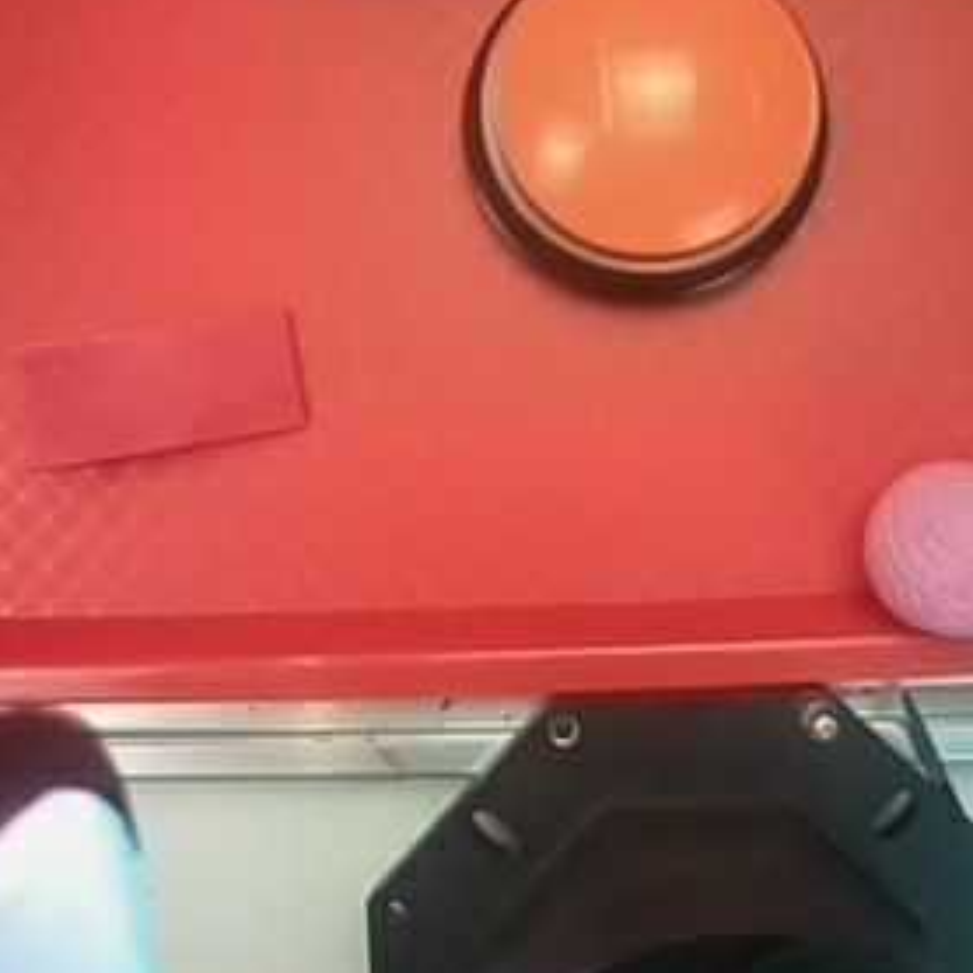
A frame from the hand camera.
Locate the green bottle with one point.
I can't answer that: there isn't a green bottle in the photo.
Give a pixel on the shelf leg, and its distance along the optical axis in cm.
I don't see the shelf leg anywhere in the frame.
